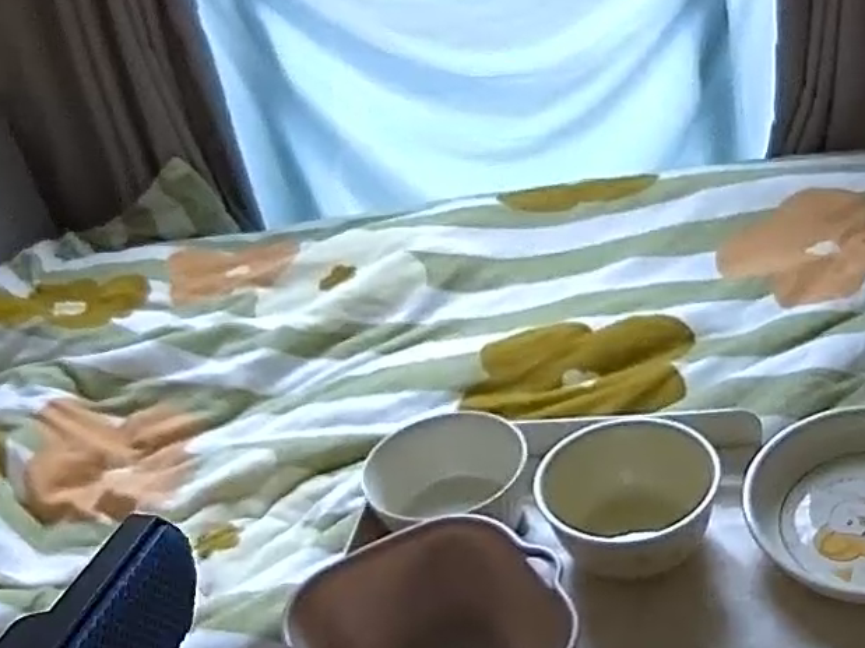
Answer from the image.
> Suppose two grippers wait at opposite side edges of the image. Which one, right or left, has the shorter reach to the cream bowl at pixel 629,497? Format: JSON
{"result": "right"}
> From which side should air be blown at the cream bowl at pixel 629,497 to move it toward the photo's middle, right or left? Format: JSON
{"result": "right"}
